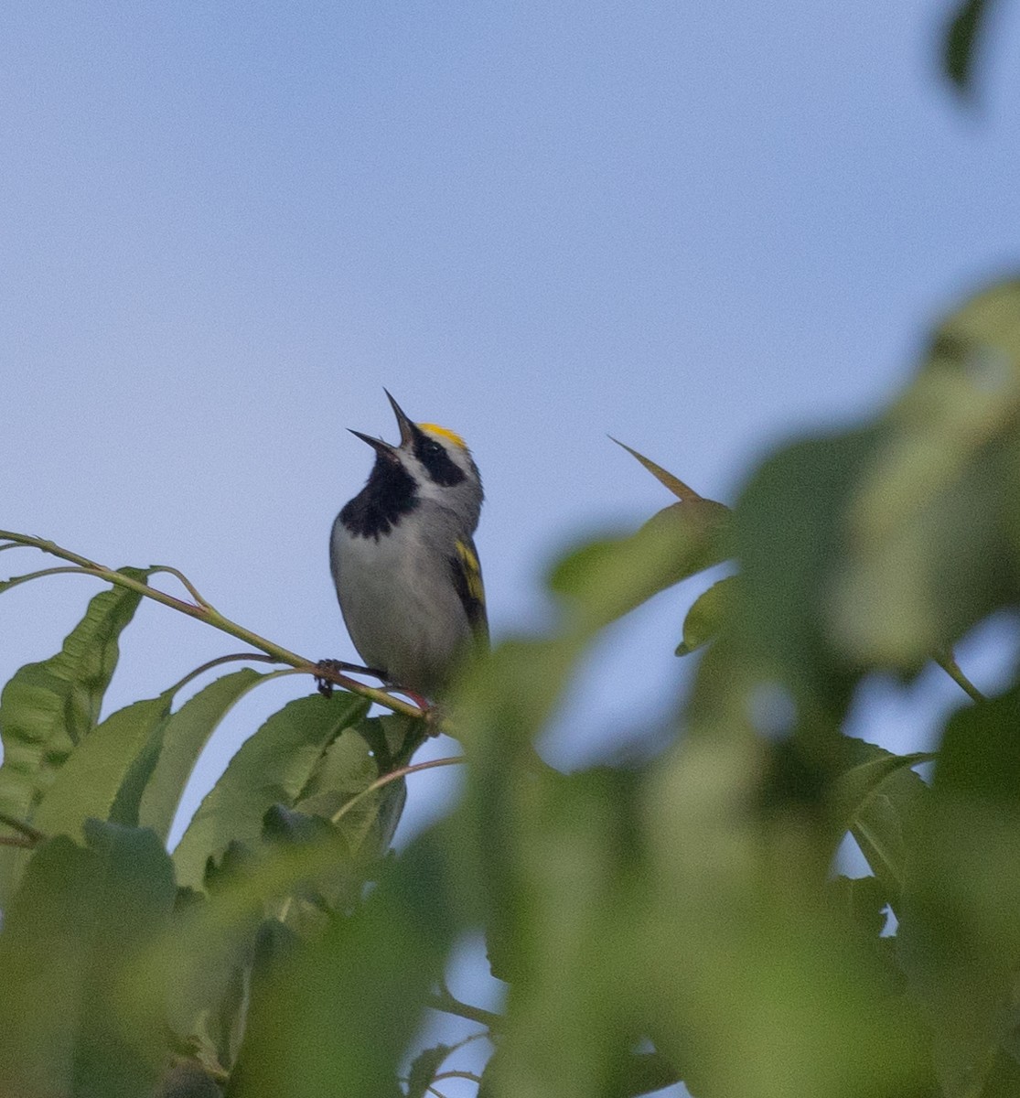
Input: closer one? the point at (987,403) / the serrated leaf at (263,776)
Output: The point at (987,403) is nearer the lens.
Input: Along the viewing direction, how far away is the point at (405,936)?
Output: It's about 379 mm away.
Input: If you stretched a string from the point at (794,572) straight to the serrated leaf at (263,776), how long would it be?
Output: That's roughly 268 mm.
Input: how far apart the point at (405,936) and the point at (768,923)
Output: 62 mm
